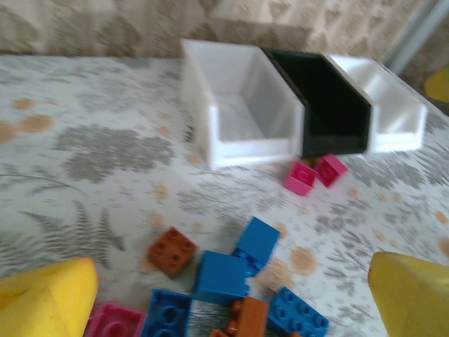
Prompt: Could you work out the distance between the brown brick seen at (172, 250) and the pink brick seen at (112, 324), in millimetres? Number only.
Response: 68

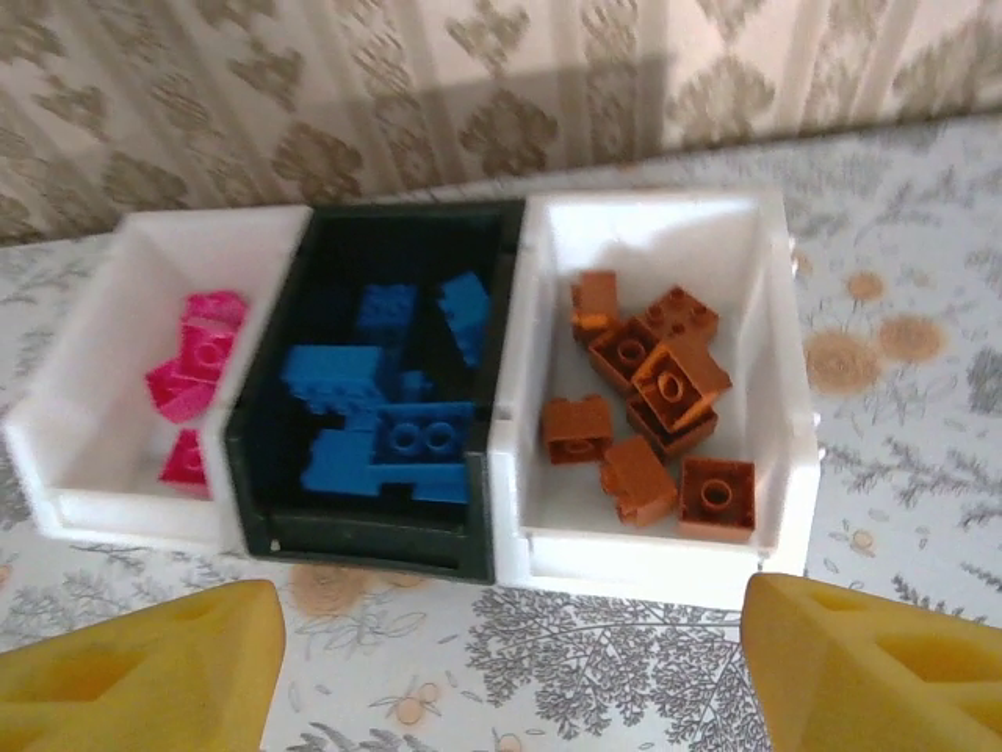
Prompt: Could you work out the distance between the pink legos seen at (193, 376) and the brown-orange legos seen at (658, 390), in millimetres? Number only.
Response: 253

